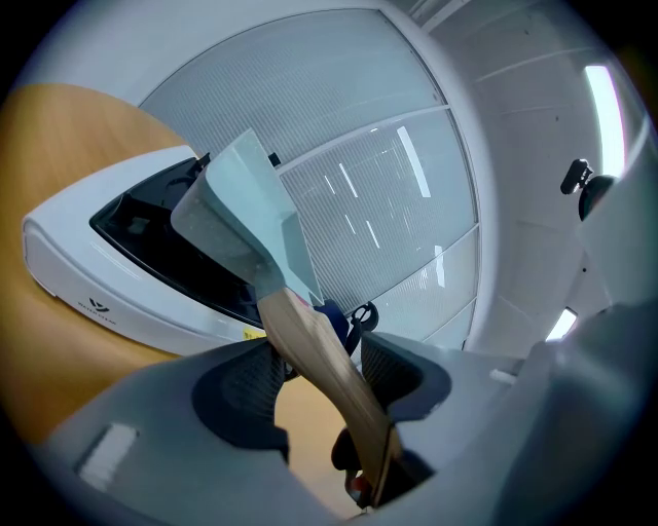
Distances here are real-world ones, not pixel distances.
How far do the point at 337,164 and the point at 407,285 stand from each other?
1066 mm

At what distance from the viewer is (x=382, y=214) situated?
0.968 meters

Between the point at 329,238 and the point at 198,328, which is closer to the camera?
the point at 198,328

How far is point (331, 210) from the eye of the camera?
35.21 inches

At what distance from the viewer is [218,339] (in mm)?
109

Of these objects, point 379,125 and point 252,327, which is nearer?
point 252,327

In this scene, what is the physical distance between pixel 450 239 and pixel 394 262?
2.106ft

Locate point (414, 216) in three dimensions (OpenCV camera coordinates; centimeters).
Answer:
(62.7, -33.3, 102.3)

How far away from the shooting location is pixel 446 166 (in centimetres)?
94.0

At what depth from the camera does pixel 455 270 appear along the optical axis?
4.402 feet

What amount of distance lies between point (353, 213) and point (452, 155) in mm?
1032

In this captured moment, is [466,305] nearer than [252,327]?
No

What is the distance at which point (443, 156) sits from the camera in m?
0.906

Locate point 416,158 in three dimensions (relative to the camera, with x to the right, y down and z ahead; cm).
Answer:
(61.2, -71.9, 87.7)

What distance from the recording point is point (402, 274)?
46.47 inches

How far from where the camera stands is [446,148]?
0.886 meters

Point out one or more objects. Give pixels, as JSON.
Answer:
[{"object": "stove", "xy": [93, 277]}, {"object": "pan", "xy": [242, 205]}]

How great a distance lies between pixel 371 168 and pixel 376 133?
0.796 feet
